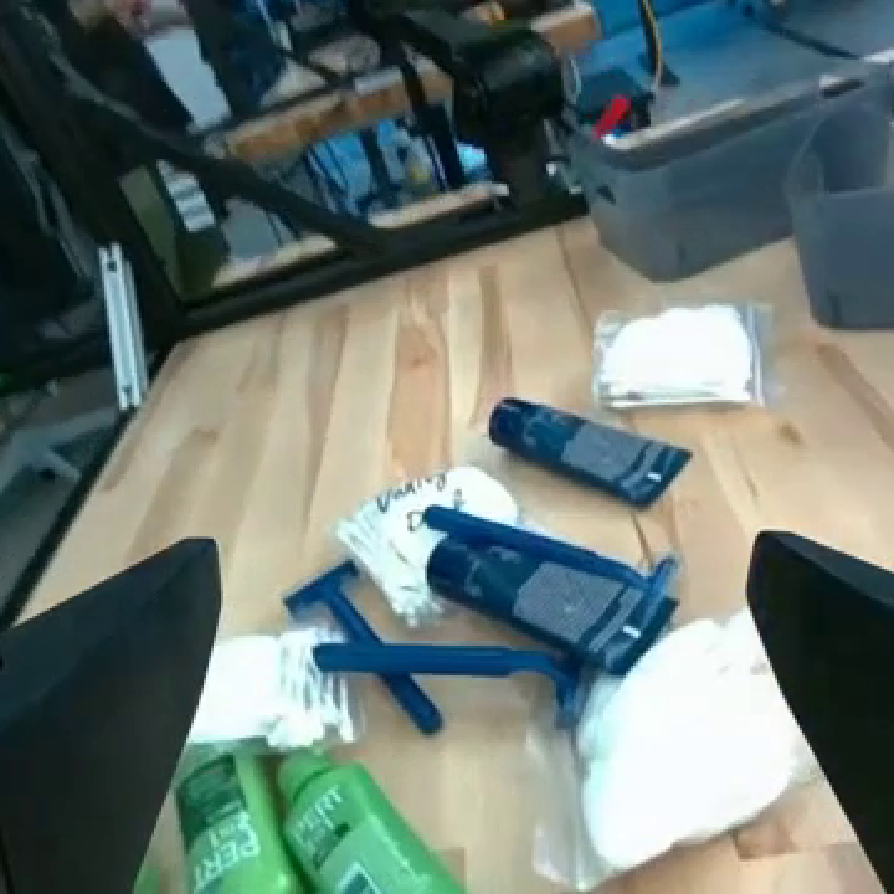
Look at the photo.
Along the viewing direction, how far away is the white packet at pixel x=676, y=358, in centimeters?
43.9 cm
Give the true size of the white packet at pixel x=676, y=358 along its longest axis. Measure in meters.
0.094 m
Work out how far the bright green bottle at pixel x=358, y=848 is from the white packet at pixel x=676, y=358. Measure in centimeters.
29.6 cm
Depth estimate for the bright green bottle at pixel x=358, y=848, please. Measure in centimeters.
26.0 cm
